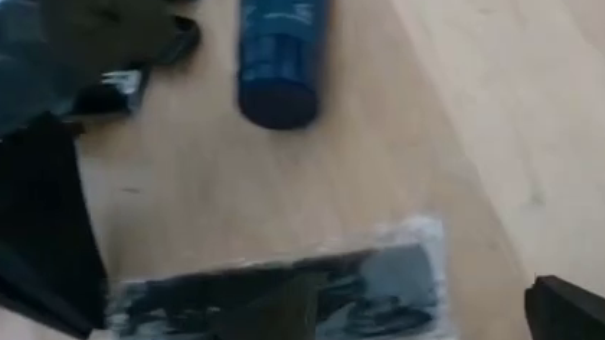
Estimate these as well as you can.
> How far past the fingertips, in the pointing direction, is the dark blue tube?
7.2 centimeters
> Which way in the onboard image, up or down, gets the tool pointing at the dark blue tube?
up
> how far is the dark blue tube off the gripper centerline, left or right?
left: 4.1 centimeters
